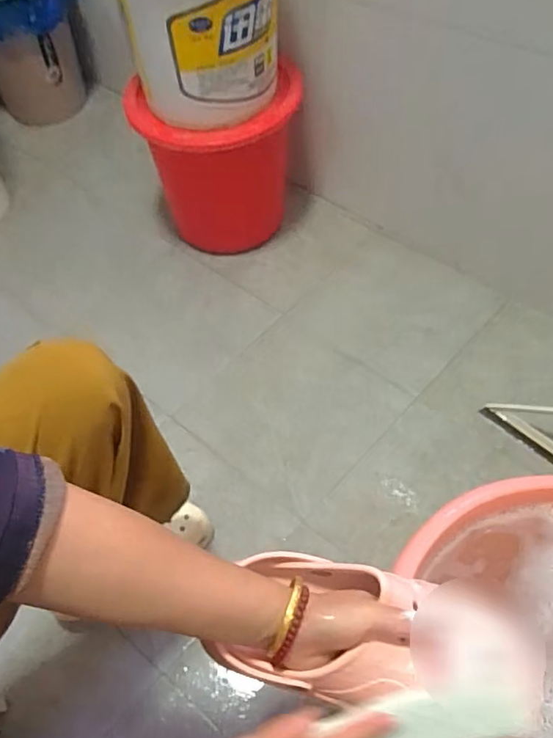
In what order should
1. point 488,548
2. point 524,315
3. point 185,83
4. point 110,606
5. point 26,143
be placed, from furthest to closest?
point 26,143
point 524,315
point 185,83
point 488,548
point 110,606

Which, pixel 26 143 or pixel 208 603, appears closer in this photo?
pixel 208 603

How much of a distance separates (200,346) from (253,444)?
0.244m

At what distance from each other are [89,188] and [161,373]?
654mm

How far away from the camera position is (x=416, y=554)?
1.629 ft

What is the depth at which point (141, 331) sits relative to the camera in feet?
3.726

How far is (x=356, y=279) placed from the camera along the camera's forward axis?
1.187 m

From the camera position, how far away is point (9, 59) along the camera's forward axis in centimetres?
151.8

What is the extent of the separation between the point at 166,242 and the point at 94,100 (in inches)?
23.42

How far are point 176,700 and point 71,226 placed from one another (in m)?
1.115

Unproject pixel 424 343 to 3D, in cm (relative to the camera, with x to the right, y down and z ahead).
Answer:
(27.5, -3.3, 108.9)

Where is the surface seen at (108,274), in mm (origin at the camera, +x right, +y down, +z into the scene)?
(-373, -189, 1305)

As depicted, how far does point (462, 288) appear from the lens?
46.41 inches

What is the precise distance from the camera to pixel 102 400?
44.4cm

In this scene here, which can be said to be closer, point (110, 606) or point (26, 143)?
point (110, 606)

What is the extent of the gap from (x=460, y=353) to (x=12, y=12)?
131.9 cm

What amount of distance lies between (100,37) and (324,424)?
1.205 metres

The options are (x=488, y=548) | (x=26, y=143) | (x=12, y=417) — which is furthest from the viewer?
(x=26, y=143)

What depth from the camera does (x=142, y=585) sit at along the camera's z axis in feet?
1.059

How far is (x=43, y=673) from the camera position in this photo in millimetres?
718

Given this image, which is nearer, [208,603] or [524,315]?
[208,603]

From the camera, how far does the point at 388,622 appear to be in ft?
1.181

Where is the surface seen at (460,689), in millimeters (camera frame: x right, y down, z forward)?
(125, 219, 349)
